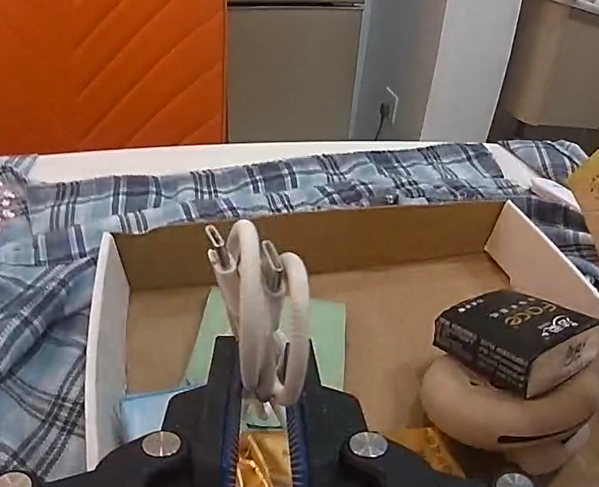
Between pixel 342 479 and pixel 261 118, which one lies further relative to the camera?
pixel 261 118

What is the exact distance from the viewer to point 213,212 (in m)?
0.303

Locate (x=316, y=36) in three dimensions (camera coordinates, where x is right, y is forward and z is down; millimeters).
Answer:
(42, 959, -437)

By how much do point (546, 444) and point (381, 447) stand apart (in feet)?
0.420

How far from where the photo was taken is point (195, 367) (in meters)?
0.210

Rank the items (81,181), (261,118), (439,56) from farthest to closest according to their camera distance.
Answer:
(439,56) > (261,118) > (81,181)

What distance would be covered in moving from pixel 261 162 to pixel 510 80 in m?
1.254

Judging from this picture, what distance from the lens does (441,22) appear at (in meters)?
1.089

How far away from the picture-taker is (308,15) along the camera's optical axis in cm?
92.4

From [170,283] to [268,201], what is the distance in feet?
0.333

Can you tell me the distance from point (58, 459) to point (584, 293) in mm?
270

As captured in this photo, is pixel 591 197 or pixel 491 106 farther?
pixel 491 106

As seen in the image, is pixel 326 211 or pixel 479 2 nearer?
pixel 326 211

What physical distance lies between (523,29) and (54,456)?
57.63 inches

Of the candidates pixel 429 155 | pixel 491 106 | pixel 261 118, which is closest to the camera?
pixel 429 155

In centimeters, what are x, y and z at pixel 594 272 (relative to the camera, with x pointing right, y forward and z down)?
(20.6, 29.1, 2.2)

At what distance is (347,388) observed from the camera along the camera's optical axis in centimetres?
21.6

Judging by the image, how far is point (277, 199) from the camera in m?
0.328

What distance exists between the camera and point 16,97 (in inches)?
19.82

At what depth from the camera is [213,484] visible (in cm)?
7.2

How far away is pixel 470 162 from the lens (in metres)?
0.408

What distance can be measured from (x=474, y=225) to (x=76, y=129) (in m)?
0.463

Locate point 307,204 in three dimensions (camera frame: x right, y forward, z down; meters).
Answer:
(0.005, 0.329, -0.026)
